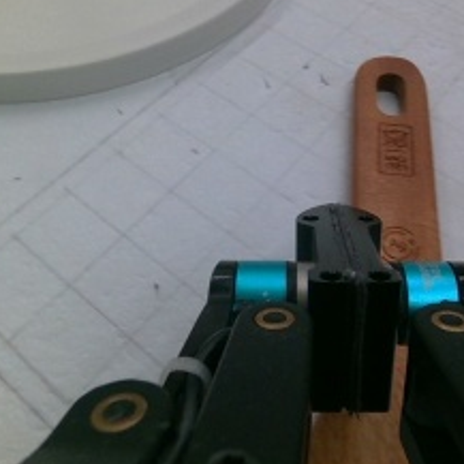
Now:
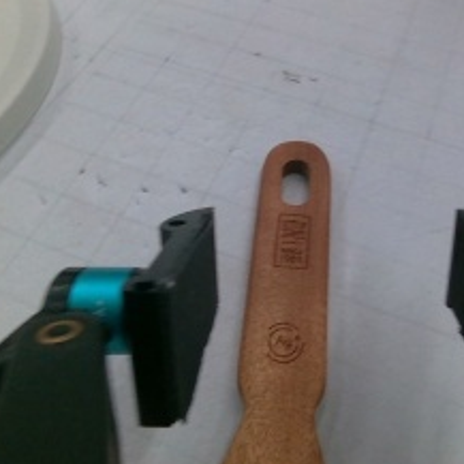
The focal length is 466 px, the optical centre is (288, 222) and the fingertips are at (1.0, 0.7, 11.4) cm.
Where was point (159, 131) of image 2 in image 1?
[383, 47]
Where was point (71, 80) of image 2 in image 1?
out of view
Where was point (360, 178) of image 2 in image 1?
out of view
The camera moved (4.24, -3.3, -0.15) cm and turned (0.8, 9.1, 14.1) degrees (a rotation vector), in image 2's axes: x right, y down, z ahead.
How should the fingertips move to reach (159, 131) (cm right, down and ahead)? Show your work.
Same point in image 1: (383, 47)
Lens distortion: small
With the camera's turn undone = (383, 47) rotated by (-0.8, -9.1, -14.1) degrees = (265, 48)
Parallax in x = 265 − 159 = 106 px
Pixels from centre = 265 − 288 = -23 px
Depth = (focal length × move right − pixels from centre × move ahead) / parallax = (466 × 4.24 − (-23) × (-0.15)) / 106 = (1975.84 − 3.45) / 106 = 1972.39 / 106 = 18.6 cm
Right of the camera = (x − centre x) × depth / focal length = (159 − 288) × 18.6 / 466 = -5.1 cm
Down from the camera = (y − centre y) × depth / focal length = (131 − 222) × 18.6 / 466 = -3.6 cm
Offset = (right, down, depth) − fingertips = (-5.1, -3.6, 18.6) − (1.0, 0.7, 11.4) = (-6.1, -4.3, 7.2) cm
Is that point where the fingertips would close? no
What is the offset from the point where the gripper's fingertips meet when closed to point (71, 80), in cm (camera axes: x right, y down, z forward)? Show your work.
Same point in image 1: out of view, so can't triangulate
Depth by eye ≈ 19.7 cm
Right of the camera ≈ -9.3 cm
Down from the camera ≈ -6.1 cm
Offset = (right, down, depth) − fingertips = (-9.3, -6.1, 19.7) − (1.0, 0.7, 11.4) = (-10.3, -6.8, 8.3) cm
Is that point where the fingertips would close? no
